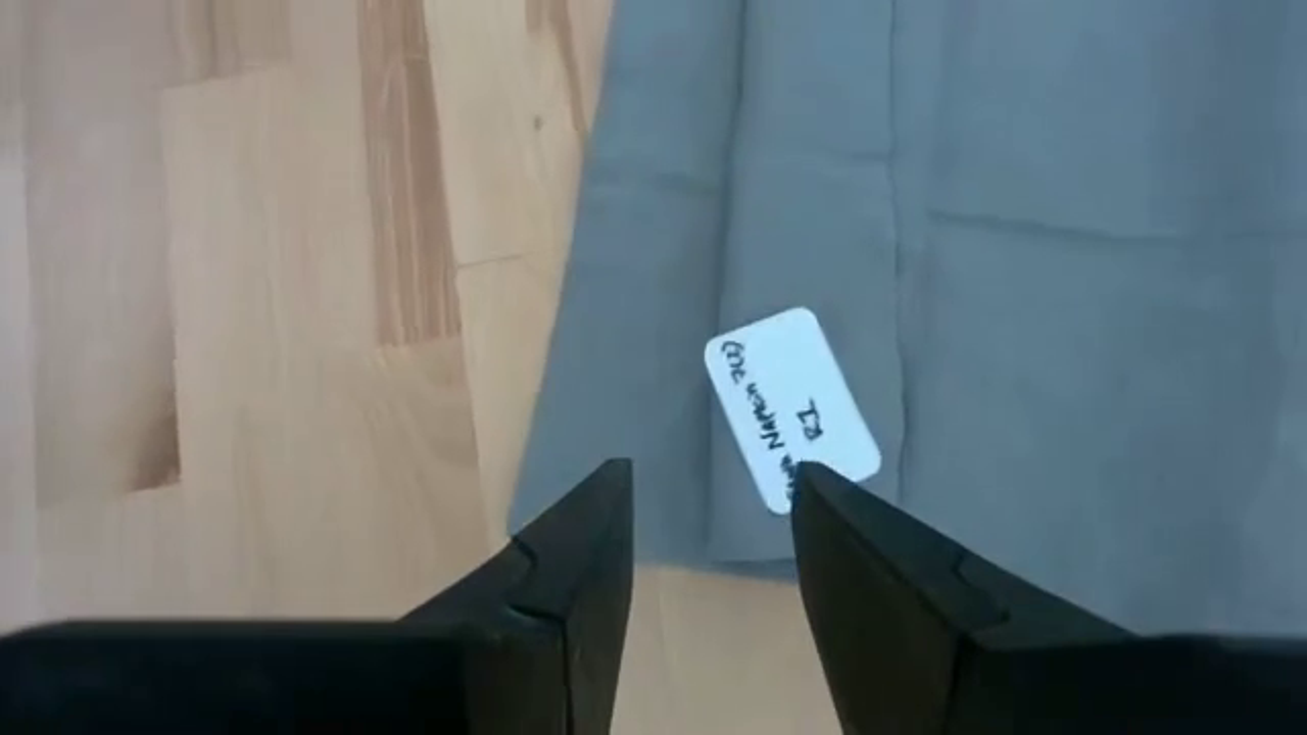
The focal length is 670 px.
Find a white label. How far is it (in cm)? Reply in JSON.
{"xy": [793, 409], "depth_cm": 19.3}
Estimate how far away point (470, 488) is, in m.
0.20
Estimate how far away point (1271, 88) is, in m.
0.20
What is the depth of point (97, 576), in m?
0.20
